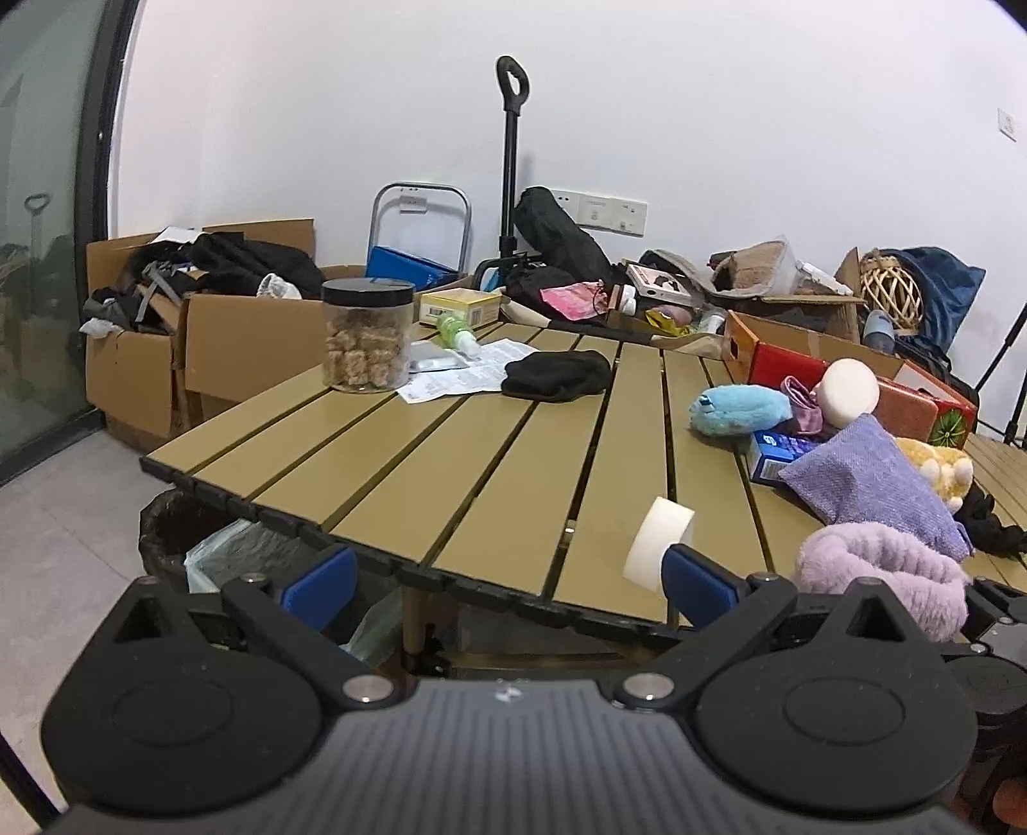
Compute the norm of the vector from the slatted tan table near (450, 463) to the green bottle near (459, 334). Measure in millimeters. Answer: 257 millimeters
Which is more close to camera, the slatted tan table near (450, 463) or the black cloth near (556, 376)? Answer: The slatted tan table
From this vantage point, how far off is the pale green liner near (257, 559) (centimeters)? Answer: 46.7 centimeters
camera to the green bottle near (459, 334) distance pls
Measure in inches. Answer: 21.0 inches
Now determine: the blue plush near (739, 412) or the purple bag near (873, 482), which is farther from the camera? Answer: The blue plush
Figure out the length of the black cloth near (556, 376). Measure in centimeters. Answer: 10.4 centimeters
